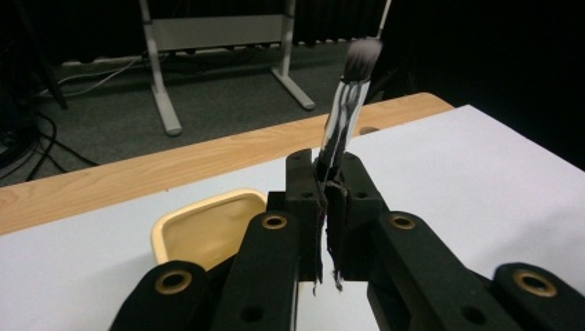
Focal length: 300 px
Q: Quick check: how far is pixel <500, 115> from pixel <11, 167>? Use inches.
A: About 75.0 inches.
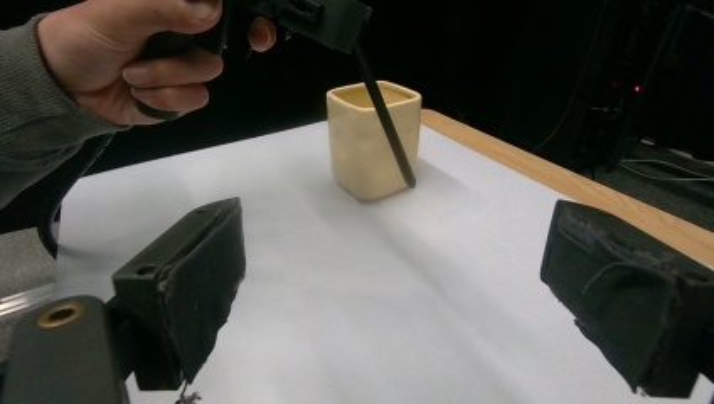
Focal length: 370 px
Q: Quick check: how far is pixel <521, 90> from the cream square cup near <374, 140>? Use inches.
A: About 53.5 inches.
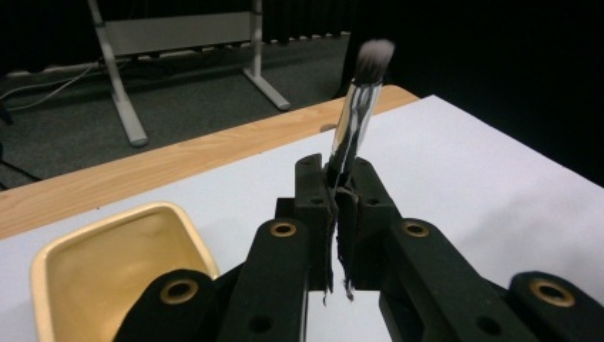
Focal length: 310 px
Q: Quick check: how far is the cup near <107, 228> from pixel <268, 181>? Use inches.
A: About 8.3 inches.
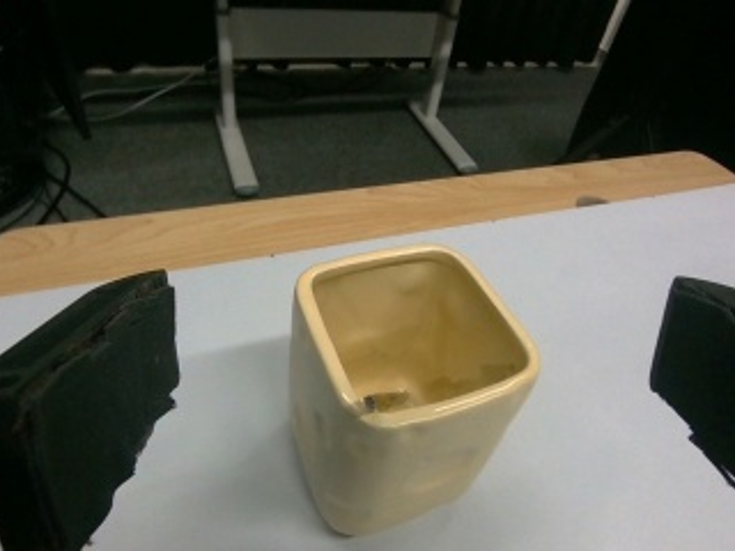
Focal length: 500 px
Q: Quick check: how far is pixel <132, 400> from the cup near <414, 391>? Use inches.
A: About 9.1 inches.
